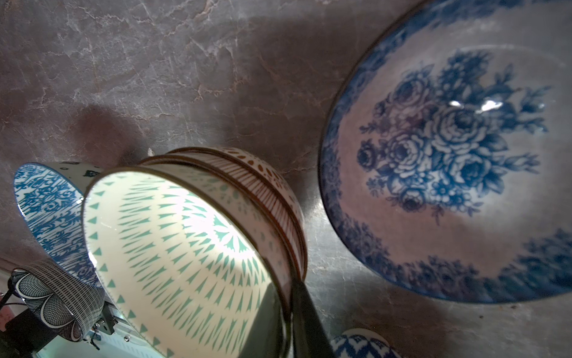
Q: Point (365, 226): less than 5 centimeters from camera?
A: Nope
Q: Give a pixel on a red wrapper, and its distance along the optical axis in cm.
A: I can't answer that: there isn't a red wrapper in the photo.
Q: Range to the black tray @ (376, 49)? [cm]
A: I'd need a view that shows the black tray, and this one doesn't.
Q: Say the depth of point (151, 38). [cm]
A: 15.3 centimeters
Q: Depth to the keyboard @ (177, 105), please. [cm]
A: I'd need a view that shows the keyboard, and this one doesn't.
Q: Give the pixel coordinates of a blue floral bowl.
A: (454, 156)
